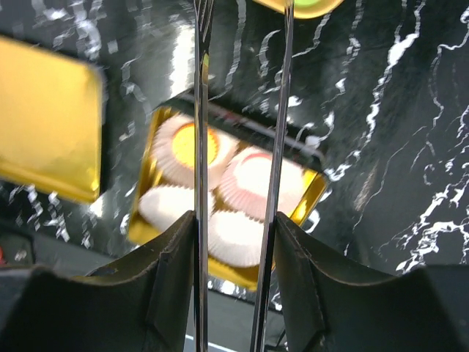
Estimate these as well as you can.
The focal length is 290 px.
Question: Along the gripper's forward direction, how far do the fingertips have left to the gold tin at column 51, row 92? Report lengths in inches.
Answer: Around 8 in

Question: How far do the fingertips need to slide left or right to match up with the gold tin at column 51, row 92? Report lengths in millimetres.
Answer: Left: 204 mm

